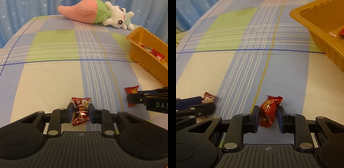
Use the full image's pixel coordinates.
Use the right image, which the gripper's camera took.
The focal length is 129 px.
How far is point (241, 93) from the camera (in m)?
0.203
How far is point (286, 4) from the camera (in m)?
0.318
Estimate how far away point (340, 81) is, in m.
0.169
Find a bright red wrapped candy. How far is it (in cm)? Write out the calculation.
Location: (269, 107)
Opposite edges: (261, 126), (274, 96)
Apparent size = sqrt((274 - 261)**2 + (126 - 96)**2) = 33 px
Actual size ~ 3.7 cm
Distance from the camera = focal length * actual size / apparent size = 129 * 3.7 / 33 = 14.5 cm
